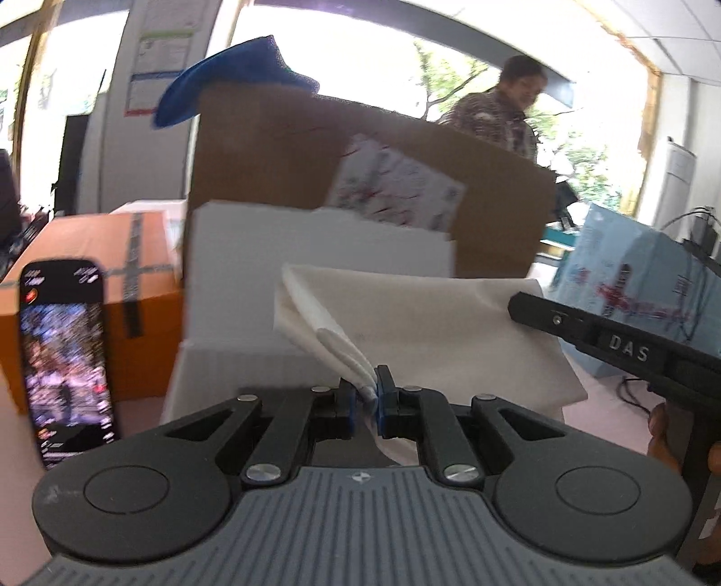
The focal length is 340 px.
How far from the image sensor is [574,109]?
3.080m

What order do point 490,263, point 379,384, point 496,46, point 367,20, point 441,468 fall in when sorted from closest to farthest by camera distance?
1. point 441,468
2. point 379,384
3. point 490,263
4. point 367,20
5. point 496,46

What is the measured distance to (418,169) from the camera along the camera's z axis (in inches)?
12.58

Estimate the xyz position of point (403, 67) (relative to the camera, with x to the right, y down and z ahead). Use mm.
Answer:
(428, -2330, 2879)

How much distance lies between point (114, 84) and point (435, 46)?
3096 mm

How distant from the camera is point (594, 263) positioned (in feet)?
1.680

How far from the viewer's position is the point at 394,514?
49 mm

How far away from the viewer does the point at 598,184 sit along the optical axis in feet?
9.826

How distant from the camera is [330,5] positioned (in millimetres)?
2373

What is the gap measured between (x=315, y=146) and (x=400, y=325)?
20.2 centimetres

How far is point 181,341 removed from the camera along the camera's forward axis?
0.843ft

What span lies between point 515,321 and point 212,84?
316mm

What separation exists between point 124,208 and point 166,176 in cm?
71.0

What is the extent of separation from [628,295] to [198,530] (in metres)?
0.624

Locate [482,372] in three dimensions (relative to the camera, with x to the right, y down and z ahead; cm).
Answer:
(7.1, 4.5, 18.4)

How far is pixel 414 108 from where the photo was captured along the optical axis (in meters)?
3.155

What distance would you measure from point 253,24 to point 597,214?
3.352m

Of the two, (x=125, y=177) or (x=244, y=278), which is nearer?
(x=244, y=278)

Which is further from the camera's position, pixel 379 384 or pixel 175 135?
pixel 175 135

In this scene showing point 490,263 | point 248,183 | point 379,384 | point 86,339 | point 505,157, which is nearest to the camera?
point 379,384

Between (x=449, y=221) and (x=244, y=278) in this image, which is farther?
(x=449, y=221)

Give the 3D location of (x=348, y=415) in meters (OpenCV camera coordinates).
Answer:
(-0.004, 0.036, 0.097)

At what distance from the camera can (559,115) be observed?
10.262ft
